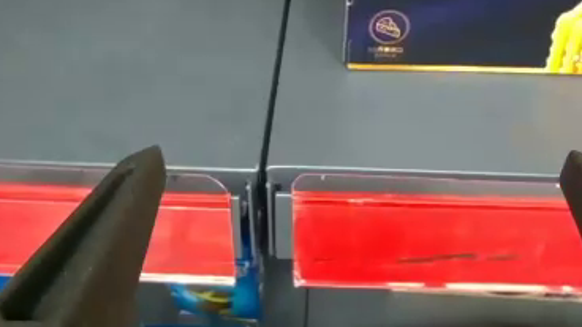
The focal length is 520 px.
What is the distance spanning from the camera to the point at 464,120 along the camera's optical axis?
0.724 feet

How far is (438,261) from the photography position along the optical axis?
0.205m

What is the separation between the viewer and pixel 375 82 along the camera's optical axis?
24.0cm

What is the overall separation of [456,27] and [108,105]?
0.523 feet

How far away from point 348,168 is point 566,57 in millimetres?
119

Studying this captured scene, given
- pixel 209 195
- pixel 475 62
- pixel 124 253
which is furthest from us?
pixel 475 62

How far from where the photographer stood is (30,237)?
21.8 centimetres

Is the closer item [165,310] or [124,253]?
[124,253]

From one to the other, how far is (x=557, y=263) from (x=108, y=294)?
0.179m

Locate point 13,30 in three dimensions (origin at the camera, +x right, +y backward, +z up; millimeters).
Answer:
(-143, -279, 69)

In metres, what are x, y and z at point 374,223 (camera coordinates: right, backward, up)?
(0.033, -0.201, -0.024)

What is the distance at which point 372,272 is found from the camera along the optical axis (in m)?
0.210

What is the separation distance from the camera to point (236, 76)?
0.812ft

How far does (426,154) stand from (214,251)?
9.7 centimetres

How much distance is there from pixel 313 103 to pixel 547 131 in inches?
4.04

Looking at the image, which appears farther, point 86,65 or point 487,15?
point 86,65

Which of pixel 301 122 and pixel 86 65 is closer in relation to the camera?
pixel 301 122

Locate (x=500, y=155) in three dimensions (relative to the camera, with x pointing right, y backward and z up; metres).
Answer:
(0.087, -0.207, 0.003)

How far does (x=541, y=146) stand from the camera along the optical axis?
0.209 metres

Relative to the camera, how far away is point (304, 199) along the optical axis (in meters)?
0.201

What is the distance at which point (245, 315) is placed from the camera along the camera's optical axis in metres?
0.567

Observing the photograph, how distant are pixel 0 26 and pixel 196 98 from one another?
0.125m

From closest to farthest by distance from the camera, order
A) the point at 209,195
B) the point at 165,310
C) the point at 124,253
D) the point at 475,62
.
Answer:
the point at 124,253 < the point at 209,195 < the point at 475,62 < the point at 165,310
